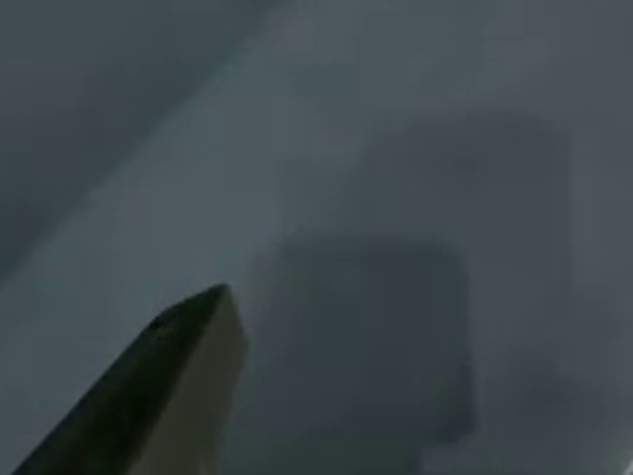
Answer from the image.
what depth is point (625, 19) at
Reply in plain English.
The camera is separated from point (625, 19) by 0.229 meters.

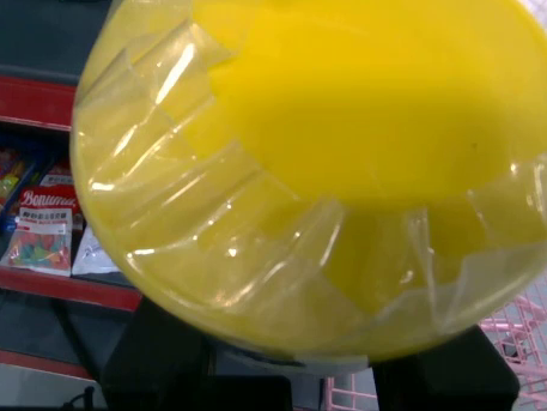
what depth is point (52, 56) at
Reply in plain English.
The camera is separated from point (52, 56) by 0.357 meters.

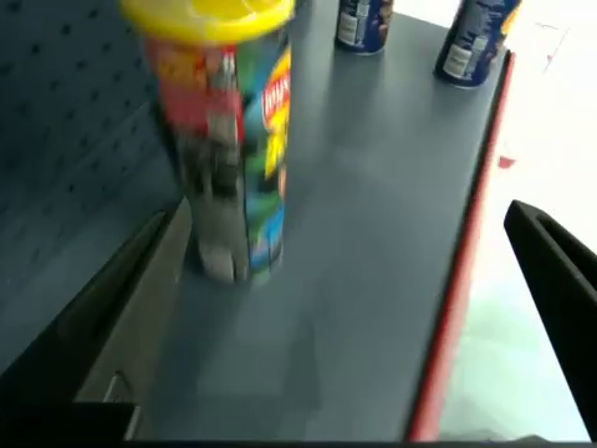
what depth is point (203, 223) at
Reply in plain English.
The camera is separated from point (203, 223) by 0.263 meters.

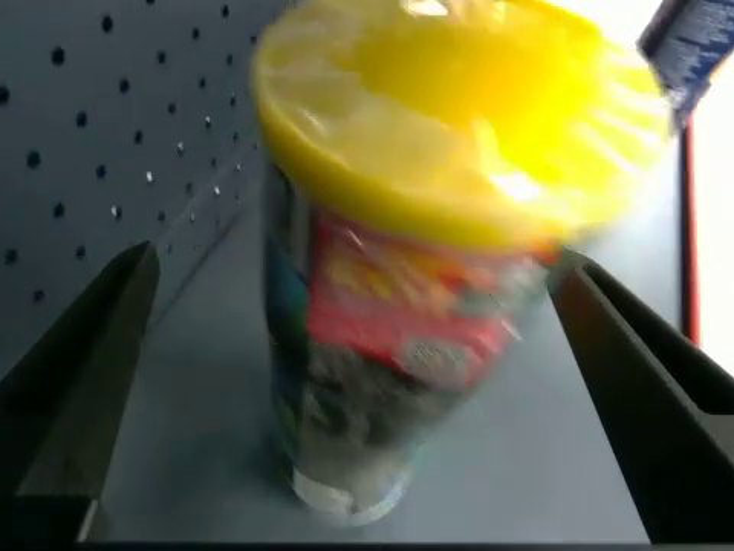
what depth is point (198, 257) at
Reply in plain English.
The camera is separated from point (198, 257) by 0.306 meters.

